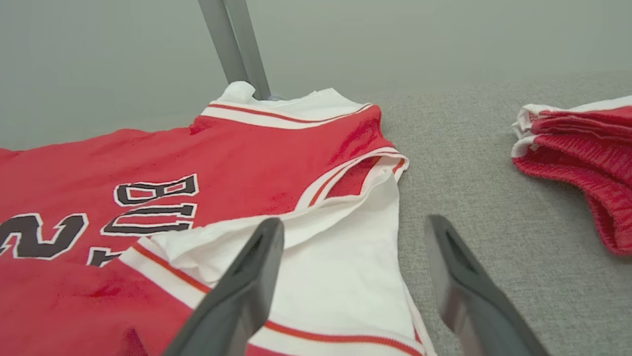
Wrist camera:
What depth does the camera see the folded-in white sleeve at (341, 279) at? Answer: ~165 millimeters
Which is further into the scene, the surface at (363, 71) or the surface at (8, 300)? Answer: the surface at (363, 71)
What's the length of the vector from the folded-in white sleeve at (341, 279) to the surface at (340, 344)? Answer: ~35 millimeters
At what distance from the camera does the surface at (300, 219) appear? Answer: ~190 millimeters
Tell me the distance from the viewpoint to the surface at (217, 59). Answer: ~660 millimeters
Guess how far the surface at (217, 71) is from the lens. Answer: ~677 millimeters
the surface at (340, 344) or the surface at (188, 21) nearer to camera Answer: the surface at (340, 344)
